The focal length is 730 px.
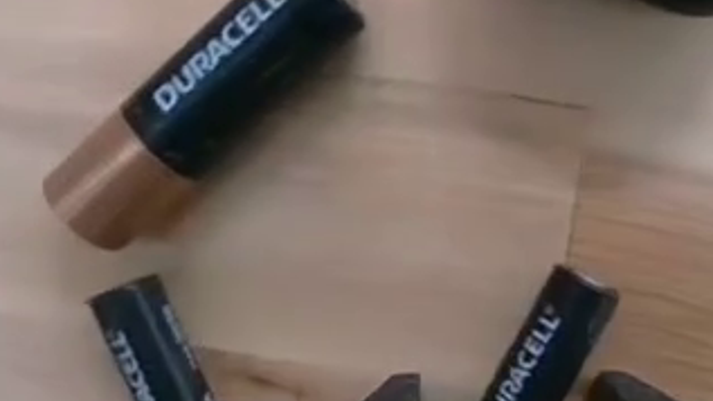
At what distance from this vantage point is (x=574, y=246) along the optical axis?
9.6cm

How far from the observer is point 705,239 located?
0.093 m

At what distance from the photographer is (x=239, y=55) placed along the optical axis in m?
0.094

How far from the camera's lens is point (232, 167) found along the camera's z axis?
0.339 ft

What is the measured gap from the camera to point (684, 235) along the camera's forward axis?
0.306 ft

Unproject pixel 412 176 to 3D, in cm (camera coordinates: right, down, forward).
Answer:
(0.8, -0.3, 9.9)

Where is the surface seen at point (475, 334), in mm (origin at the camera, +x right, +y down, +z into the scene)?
(17, 18, 99)

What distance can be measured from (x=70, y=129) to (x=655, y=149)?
7.9cm

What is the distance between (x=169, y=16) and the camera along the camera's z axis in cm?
10.4

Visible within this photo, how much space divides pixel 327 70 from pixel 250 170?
0.017 m

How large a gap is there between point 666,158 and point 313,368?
56mm

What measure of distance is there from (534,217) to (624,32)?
26mm

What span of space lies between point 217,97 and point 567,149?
45 mm

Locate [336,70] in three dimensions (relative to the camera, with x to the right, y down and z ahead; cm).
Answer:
(-0.2, -1.7, 10.0)

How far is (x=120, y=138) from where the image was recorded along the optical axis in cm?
9.9

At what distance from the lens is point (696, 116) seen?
9.2 cm

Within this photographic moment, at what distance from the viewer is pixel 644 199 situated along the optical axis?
9.4 centimetres
